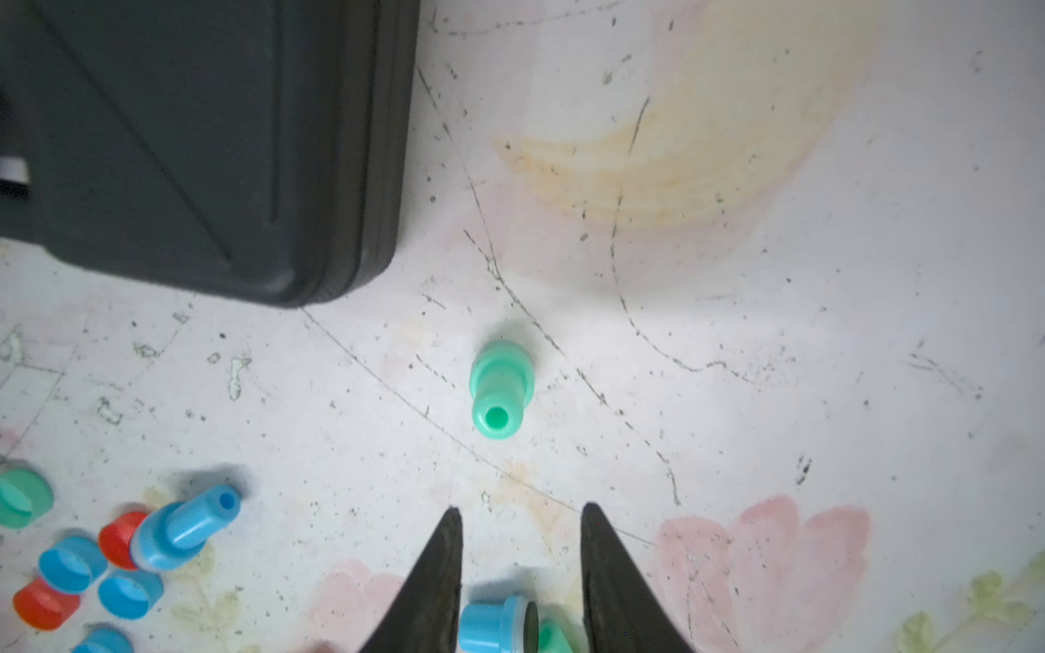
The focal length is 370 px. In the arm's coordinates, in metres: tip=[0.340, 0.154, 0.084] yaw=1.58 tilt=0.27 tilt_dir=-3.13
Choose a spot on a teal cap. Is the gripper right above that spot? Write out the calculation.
Teal cap: at (502, 370)
Where the gripper would land: (520, 408)
Gap right in the picture ~ -0.007 m
Gap up in the picture ~ 0.024 m
Picture right, in the arm's axes = (cos(yaw), sin(yaw)) = (cos(1.58), sin(1.58)) = (-0.009, 1.000)
Picture up, in the arm's axes = (-sin(yaw), cos(yaw)) = (-1.000, -0.009)
Move = gap right * picture right + gap up * picture up = -0.007 * (-0.009, 1.000) + 0.024 * (-1.000, -0.009) = (-0.024, -0.007) m
Goal = tip + move = (0.340, 0.154) + (-0.024, -0.007) = (0.316, 0.147) m
Length of the move = sqrt((-0.024)**2 + (-0.007)**2) = 0.025 m
Lined up (within 0.02 m)? 0.025 >= 0.02, so no
